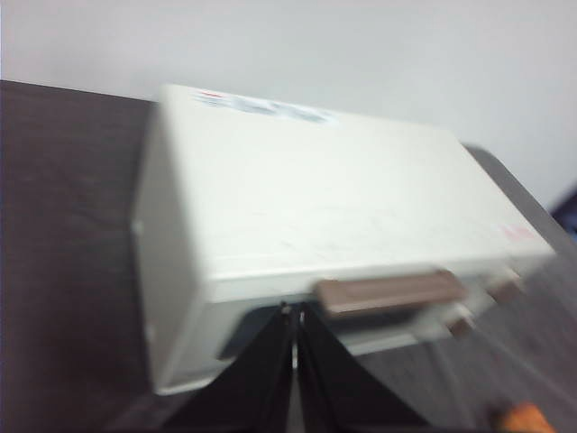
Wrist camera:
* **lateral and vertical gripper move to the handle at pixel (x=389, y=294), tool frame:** 2.7 inches right and 3.4 inches down
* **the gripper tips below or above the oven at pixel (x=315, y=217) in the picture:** below
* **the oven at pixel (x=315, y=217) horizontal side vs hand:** right
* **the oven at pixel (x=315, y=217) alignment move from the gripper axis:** 0.6 inches right and 1.5 inches down
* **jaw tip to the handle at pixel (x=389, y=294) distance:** 7.5 inches
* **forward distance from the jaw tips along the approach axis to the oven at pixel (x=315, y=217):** 7.2 inches
